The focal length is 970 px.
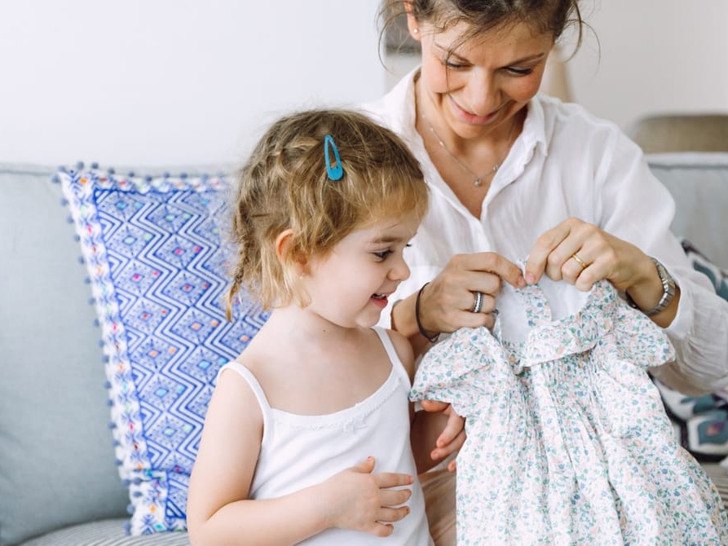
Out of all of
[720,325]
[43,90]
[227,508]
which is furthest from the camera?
[43,90]

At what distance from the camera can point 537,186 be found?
1398 millimetres

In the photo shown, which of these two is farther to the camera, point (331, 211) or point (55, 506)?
point (55, 506)

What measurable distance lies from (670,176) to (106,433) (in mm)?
1216

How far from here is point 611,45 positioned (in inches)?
200

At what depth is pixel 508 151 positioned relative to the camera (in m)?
1.42

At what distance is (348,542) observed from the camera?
108 centimetres

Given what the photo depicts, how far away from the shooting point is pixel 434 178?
134 cm

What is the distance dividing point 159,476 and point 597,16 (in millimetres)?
4012

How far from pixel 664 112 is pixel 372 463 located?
460cm

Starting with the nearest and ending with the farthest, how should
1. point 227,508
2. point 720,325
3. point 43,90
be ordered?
point 227,508
point 720,325
point 43,90

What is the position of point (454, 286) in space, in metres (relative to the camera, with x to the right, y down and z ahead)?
(0.11, 0.02, 1.13)

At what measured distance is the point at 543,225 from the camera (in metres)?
1.40

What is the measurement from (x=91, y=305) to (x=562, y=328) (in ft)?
2.52

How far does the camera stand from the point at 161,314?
1419mm

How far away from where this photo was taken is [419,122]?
144 cm

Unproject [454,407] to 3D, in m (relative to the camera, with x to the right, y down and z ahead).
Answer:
(0.10, 0.15, 1.11)

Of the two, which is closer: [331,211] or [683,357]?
[331,211]

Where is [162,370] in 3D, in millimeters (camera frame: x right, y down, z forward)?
(-287, 139, 1412)

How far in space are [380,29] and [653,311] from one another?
58cm

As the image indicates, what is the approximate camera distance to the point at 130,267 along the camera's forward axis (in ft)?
4.68

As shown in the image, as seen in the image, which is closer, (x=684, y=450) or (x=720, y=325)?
(x=684, y=450)

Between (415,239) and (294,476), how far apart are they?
411 millimetres
